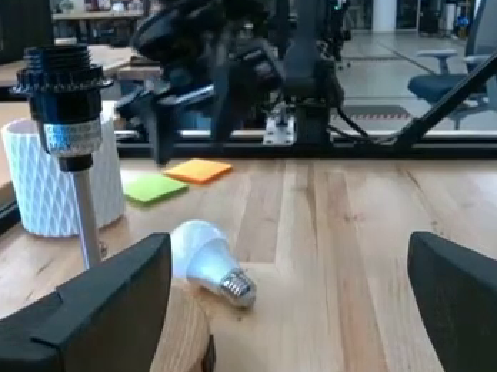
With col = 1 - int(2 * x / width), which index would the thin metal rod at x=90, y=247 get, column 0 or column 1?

column 1

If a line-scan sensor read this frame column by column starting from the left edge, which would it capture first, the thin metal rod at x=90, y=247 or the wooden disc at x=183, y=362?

the thin metal rod

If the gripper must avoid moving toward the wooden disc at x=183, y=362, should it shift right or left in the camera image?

right

